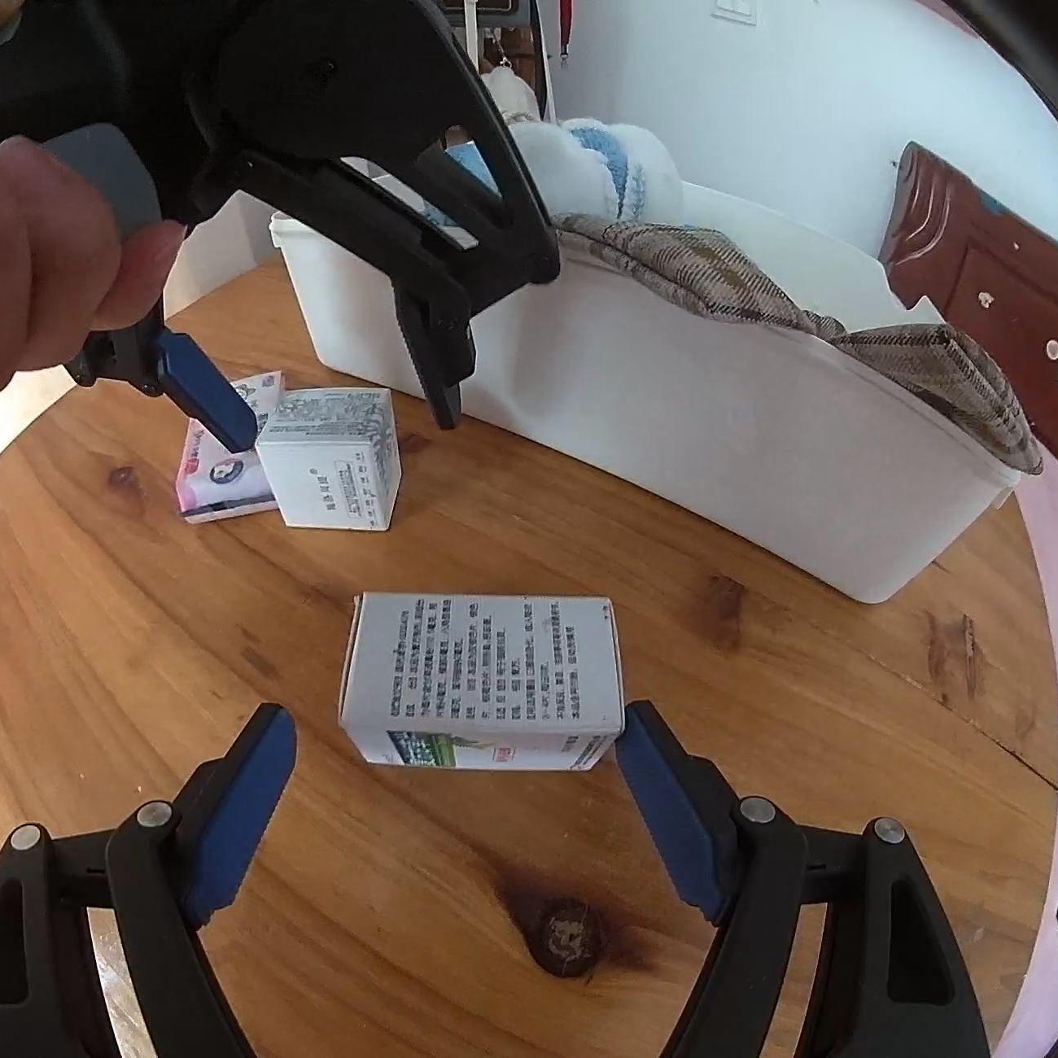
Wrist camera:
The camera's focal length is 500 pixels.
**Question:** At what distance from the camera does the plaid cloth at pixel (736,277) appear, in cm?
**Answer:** 7.9 centimetres.

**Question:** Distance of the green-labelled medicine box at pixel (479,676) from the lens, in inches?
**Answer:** 4.1 inches.

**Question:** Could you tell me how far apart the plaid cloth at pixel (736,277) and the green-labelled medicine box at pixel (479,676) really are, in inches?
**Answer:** 4.0 inches.

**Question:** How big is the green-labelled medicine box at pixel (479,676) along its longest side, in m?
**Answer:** 0.060 metres.

